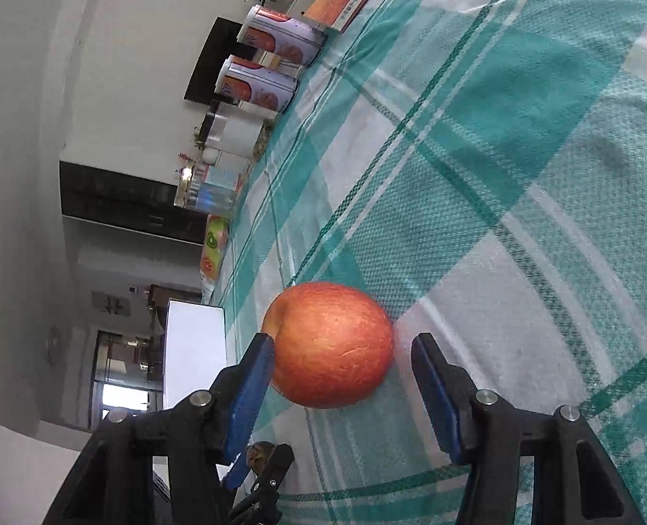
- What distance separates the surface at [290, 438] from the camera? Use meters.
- Somewhere near 0.219 m.
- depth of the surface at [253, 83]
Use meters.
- The camera is 0.373 m from the surface at [253, 83].
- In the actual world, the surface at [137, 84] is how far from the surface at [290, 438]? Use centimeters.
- Just about 318.8 cm.
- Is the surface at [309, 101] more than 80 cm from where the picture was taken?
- No
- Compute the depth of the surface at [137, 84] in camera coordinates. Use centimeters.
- It's roughly 209.1 cm from the lens.
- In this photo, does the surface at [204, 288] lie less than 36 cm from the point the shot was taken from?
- No
